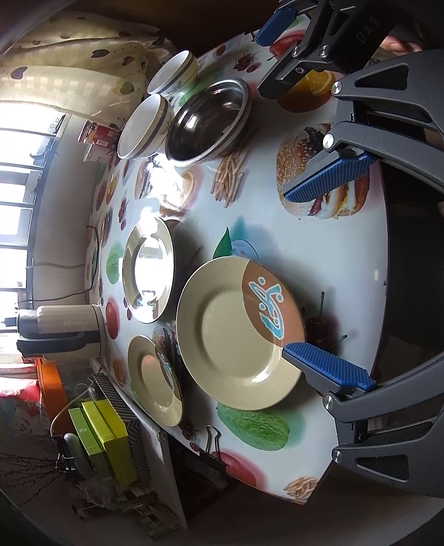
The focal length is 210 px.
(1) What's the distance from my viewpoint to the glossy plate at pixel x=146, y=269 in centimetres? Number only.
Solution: 29.1
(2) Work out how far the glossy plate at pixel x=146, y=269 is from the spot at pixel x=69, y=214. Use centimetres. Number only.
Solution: 54.5
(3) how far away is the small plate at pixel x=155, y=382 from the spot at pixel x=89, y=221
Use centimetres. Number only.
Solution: 59.4
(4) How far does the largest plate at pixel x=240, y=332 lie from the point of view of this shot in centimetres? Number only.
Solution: 19.2
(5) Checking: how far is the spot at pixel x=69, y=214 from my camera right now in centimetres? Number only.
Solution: 55.3
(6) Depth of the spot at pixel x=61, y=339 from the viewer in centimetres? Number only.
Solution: 31.3
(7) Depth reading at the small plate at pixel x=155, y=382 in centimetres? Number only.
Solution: 27.9
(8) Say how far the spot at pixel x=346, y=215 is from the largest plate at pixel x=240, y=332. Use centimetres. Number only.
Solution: 13.8
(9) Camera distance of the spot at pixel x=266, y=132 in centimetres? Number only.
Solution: 18.0
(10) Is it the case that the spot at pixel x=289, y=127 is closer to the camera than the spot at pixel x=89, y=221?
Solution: yep
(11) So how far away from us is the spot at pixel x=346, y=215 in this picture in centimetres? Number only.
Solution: 13.7
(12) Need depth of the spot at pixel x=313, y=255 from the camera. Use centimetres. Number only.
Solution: 15.5
